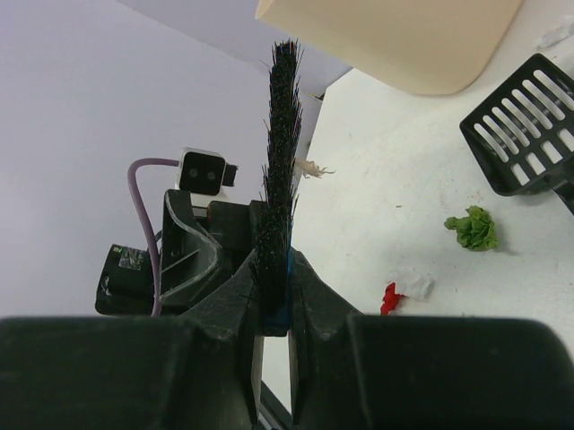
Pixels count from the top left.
- Could you check which is nearer to the camera, the point at x=445, y=173 or the point at x=114, y=145?
- The point at x=445, y=173
- Pick the farther one: the point at x=169, y=296 or the point at x=25, y=34.
- The point at x=25, y=34
- Compare the depth of the point at x=39, y=127 and the point at x=175, y=413; which is closer to the camera?
- The point at x=175, y=413
- Does the gap between the lens and the point at x=71, y=272 exceed 50 inches?
- No
- In three-dimensional space, how far apart are the point at x=169, y=296 and the point at x=114, y=145 in inches? Say it as you would aloud.
- Twenty-five inches
